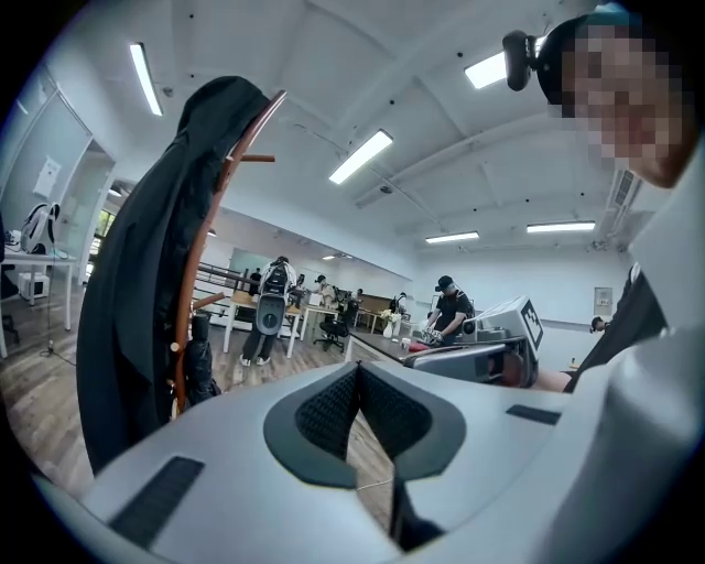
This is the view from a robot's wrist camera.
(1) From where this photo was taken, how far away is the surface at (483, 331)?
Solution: 16.8 centimeters
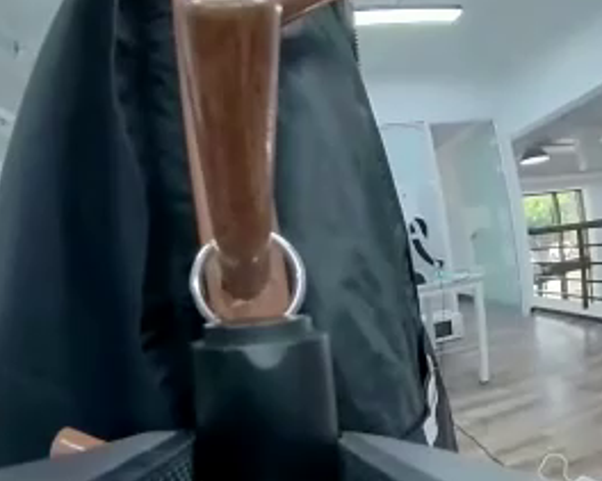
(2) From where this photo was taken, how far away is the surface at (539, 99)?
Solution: 330.3 centimeters
